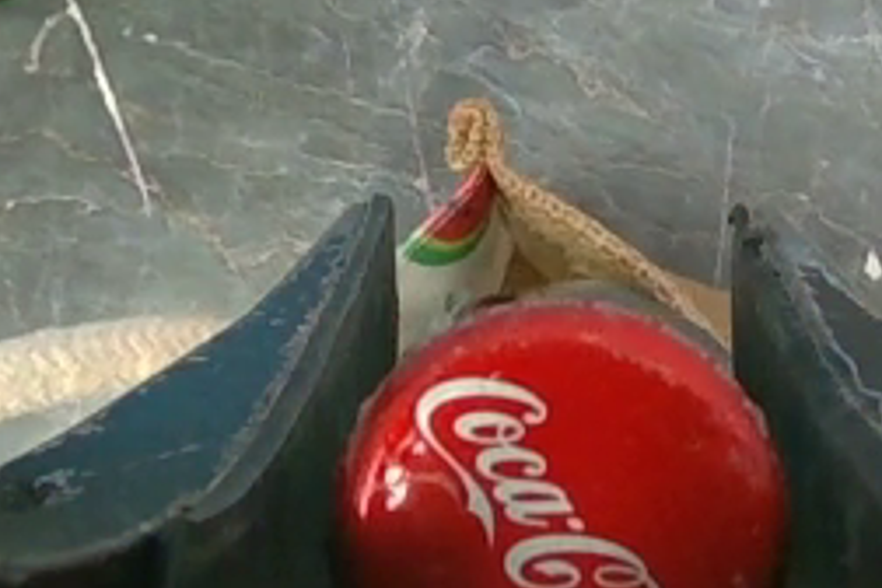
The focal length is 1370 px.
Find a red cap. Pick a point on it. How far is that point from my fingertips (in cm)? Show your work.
Where the fingertips would meet: pixel (570, 250), depth: about 14.9 cm
Red cap: pixel (561, 484), depth: about 9.3 cm
Ahead = object depth - fingertip depth = 9.3 - 14.9 = -5.6 cm
Right of the fingertips: about 0.0 cm
Down from the fingertips: about 1.0 cm
Total distance = sqrt(ahead^2 + right^2 + down^2) = sqrt((-5.6)^2 + 0.0^2 + 1.0^2) = 5.7 cm
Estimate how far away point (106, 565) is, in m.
0.057
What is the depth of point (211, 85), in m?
0.387
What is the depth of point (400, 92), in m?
0.387
